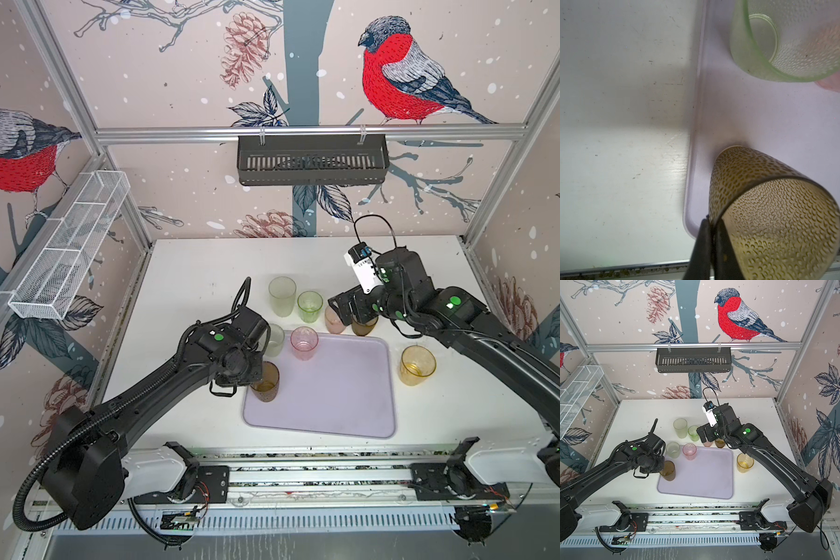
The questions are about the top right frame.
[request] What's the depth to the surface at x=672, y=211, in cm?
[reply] About 19.6 cm.
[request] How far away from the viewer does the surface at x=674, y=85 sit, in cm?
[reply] Somewhere near 15.7 cm.
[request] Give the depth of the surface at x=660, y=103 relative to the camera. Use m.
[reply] That's 0.161 m.
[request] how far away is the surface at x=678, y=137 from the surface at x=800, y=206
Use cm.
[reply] Straight line: 12.3 cm.
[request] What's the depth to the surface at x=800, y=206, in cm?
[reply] Approximately 10.9 cm.
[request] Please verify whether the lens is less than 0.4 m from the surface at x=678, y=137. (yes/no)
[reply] yes
